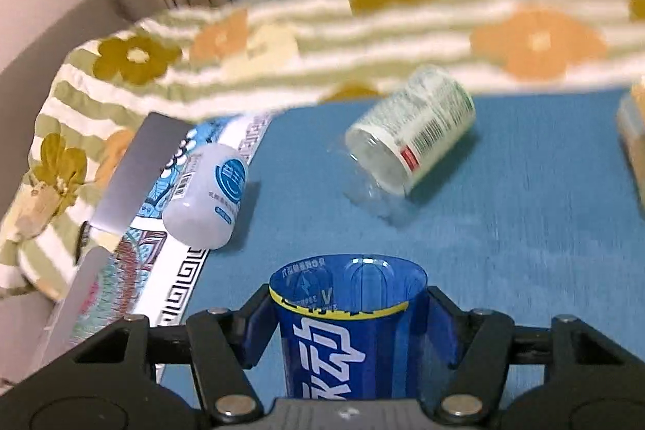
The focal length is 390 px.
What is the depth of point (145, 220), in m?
0.368
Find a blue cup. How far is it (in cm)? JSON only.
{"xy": [337, 345], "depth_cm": 11.1}
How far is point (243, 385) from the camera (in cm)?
6.4
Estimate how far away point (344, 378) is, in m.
0.113
